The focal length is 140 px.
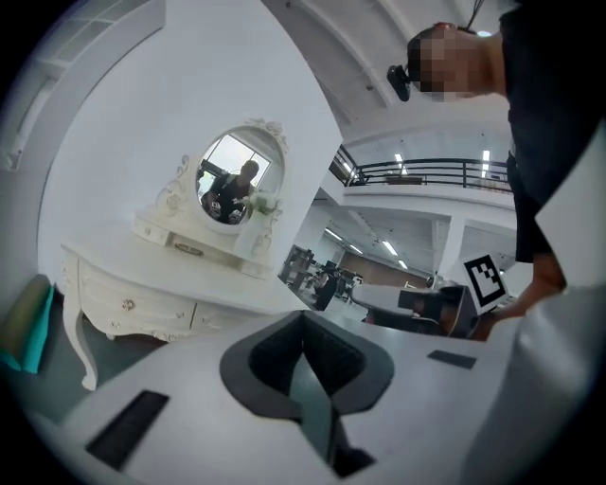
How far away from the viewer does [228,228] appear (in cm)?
70.4

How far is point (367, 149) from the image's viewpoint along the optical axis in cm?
399.7

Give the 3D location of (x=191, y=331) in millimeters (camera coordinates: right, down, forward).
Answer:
(-359, 292, 356)

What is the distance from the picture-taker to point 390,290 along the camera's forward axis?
0.133m

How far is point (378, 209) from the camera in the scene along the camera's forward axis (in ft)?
7.631

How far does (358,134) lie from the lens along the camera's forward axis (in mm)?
3544

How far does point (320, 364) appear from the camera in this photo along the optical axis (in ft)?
0.258

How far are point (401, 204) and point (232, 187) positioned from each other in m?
2.318

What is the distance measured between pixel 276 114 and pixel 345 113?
4.632m

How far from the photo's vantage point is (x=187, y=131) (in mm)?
466

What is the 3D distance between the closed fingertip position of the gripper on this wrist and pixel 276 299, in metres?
0.526

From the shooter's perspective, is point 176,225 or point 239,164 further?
point 239,164

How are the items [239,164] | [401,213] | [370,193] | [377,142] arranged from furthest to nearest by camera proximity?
[377,142], [370,193], [401,213], [239,164]

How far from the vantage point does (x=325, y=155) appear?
95.2 centimetres

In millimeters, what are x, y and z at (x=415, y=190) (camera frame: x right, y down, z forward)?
(1726, -778, 1759)

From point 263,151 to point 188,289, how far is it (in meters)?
0.765

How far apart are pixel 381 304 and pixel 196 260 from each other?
716mm

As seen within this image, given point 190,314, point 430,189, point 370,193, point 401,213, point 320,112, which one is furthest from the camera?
point 370,193

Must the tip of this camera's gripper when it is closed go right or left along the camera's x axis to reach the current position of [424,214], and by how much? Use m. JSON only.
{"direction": "right", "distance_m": 1.754}

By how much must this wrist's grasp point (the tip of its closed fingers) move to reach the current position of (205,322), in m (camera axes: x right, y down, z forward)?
(-0.318, 0.209, 0.270)

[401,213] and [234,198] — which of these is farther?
[401,213]

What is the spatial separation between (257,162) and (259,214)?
1.012 feet

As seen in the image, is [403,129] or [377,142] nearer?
[403,129]

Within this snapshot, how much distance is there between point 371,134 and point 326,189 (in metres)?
2.493

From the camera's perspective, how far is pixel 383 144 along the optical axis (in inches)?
144.98

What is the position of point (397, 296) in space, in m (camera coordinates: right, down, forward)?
(0.100, 0.056, 0.127)

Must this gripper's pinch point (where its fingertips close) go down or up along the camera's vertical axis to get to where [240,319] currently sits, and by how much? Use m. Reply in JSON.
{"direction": "down", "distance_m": 0.212}
